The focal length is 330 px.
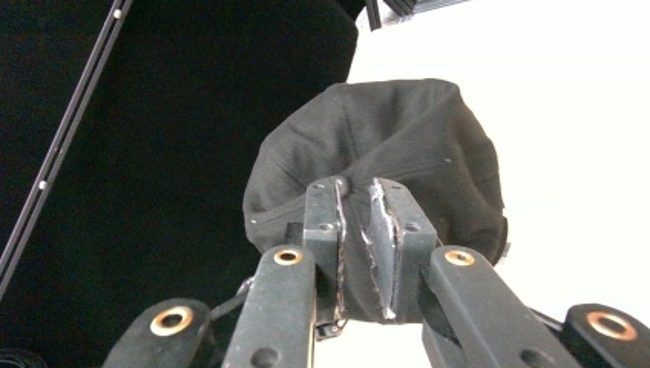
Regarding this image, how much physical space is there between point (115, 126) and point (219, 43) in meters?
0.456

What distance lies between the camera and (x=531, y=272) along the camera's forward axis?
35.0 cm

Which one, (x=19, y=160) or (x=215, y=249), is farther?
(x=215, y=249)

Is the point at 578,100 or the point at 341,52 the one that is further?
the point at 341,52

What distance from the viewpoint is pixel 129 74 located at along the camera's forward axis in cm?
107.2

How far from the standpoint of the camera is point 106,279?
46.47 inches

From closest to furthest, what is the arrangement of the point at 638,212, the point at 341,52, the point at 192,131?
the point at 638,212
the point at 192,131
the point at 341,52

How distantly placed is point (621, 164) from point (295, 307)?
395 millimetres

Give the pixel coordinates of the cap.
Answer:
(414, 131)

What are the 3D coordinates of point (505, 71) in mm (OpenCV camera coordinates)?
(244, -152, 447)

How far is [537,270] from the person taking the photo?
34.6 cm

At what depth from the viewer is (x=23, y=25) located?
91.5 centimetres

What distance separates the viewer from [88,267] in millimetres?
1137

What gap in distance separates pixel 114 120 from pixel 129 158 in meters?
0.132

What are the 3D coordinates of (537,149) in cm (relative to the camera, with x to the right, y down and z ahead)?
(24.7, -4.0, 38.5)

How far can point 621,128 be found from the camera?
33.0cm

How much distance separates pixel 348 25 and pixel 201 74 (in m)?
0.677

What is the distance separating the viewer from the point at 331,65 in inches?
56.71
